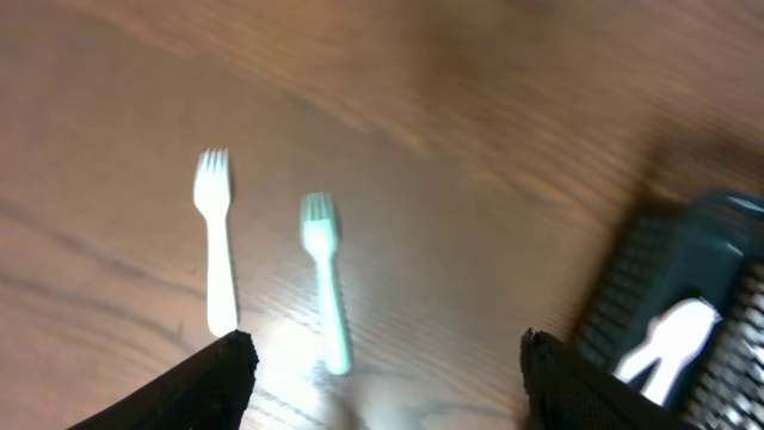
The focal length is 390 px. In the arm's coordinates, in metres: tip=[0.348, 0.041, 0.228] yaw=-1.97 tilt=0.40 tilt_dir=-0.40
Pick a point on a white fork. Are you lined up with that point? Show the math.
White fork: pixel (319, 222)
Where the gripper would land: (383, 239)
Error right in the image: about -0.054 m
Error up in the image: about 0.014 m
Image right, in the arm's axes = (cos(yaw), sin(yaw)) = (cos(-1.97), sin(-1.97)) = (-0.389, -0.921)
Image up, in the arm's axes = (-sin(yaw), cos(yaw)) = (0.921, -0.389)
Move = error right * image right + error up * image up = -0.054 * (-0.389, -0.921) + 0.014 * (0.921, -0.389) = (0.034, 0.044) m
Target = tip + move = (0.348, 0.041) + (0.034, 0.044) = (0.382, 0.085) m
Distance to move = sqrt(0.034^2 + 0.044^2) = 0.056 m
Lined up (within 0.02 m)? 0.056 >= 0.02, so no
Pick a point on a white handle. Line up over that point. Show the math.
White handle: pixel (338, 360)
Where the gripper would land: (383, 239)
Error right in the image: about -0.038 m
Error up in the image: about -0.107 m
Image right, in the arm's axes = (cos(yaw), sin(yaw)) = (cos(-1.97), sin(-1.97)) = (-0.389, -0.921)
Image up, in the arm's axes = (-sin(yaw), cos(yaw)) = (0.921, -0.389)
Move = error right * image right + error up * image up = -0.038 * (-0.389, -0.921) + (-0.107) * (0.921, -0.389) = (-0.084, 0.077) m
Target = tip + move = (0.348, 0.041) + (-0.084, 0.077) = (0.264, 0.118) m
Distance to move = sqrt((-0.084)^2 + 0.077^2) = 0.114 m
Already lined up (within 0.02 m)? 0.114 >= 0.02, so no
